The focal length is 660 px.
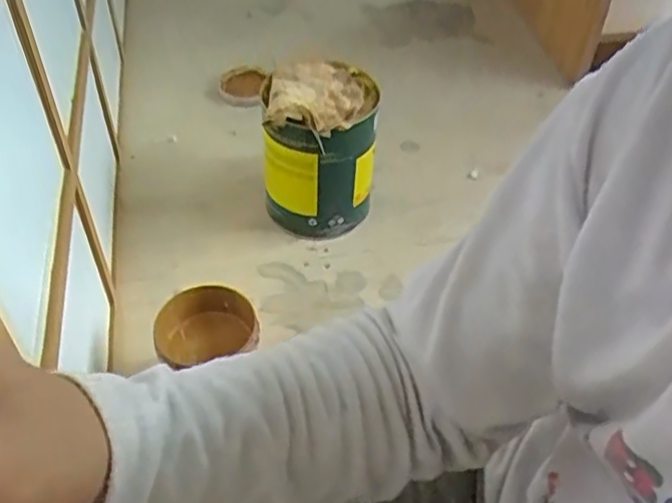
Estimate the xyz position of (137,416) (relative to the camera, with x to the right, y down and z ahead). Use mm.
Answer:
(-73, 61, 244)

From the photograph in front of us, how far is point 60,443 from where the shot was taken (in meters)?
0.212

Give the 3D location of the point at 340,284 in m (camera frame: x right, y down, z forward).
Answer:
(0.006, 0.046, 0.930)

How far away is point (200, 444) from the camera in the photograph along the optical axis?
0.267 m

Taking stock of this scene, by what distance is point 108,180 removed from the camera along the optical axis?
1069 mm

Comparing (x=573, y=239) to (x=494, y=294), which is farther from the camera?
(x=494, y=294)

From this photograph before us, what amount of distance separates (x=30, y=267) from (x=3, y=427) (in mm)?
930

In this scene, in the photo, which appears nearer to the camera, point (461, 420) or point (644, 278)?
point (644, 278)

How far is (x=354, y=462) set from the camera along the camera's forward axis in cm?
33.7

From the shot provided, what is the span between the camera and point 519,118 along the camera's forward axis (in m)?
1.183

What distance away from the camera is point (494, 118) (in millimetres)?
1172

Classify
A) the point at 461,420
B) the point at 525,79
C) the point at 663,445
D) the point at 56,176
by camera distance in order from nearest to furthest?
the point at 663,445 → the point at 461,420 → the point at 56,176 → the point at 525,79

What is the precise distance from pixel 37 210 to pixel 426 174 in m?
0.582

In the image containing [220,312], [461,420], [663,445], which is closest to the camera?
[663,445]

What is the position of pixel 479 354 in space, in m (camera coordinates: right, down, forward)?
(0.073, 0.052, 0.333)

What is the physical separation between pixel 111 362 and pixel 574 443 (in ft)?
2.061

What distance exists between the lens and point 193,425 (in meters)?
0.263

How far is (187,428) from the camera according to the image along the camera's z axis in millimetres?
261

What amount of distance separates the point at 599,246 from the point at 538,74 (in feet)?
3.445

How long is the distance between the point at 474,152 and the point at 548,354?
2.755ft

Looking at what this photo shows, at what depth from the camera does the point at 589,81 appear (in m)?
0.299

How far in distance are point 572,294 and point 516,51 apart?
107.4cm

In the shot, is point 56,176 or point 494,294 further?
point 56,176
